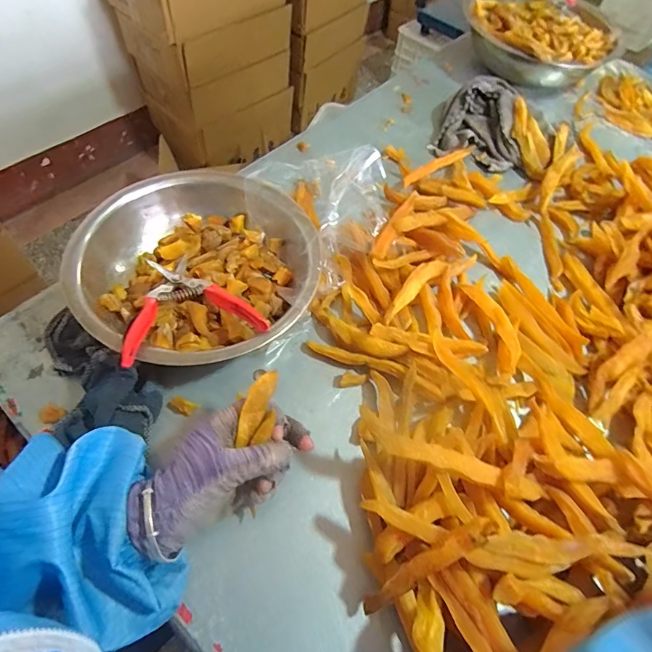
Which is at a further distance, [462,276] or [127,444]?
[462,276]

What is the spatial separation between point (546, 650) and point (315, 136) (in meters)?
0.66

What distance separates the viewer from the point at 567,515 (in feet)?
1.22

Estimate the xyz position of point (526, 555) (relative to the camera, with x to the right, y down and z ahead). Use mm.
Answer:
(152, 173, 321)

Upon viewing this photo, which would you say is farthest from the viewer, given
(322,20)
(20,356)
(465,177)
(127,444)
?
(322,20)

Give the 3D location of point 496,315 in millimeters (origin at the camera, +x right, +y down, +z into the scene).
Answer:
(198, -12, 492)

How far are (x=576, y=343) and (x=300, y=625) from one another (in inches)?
16.30

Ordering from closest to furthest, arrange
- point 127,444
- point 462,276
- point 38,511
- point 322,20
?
point 38,511 → point 127,444 → point 462,276 → point 322,20

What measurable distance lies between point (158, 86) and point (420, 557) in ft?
5.48

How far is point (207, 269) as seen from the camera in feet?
1.62

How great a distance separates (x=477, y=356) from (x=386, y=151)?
36.9cm

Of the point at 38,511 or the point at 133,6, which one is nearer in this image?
the point at 38,511

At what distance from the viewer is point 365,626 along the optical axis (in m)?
0.35

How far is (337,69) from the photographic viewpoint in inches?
71.98

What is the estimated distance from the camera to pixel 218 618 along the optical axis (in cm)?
34.7

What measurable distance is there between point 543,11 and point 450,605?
1010 millimetres

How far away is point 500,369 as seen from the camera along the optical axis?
0.47 m

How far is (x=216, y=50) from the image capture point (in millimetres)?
1368

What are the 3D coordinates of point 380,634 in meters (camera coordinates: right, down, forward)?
(0.045, 0.256, 0.353)

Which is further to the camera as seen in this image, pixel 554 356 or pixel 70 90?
pixel 70 90

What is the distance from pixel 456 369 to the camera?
1.449 feet

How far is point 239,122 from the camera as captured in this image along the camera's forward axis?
159.5cm

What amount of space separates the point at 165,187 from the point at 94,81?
4.576ft
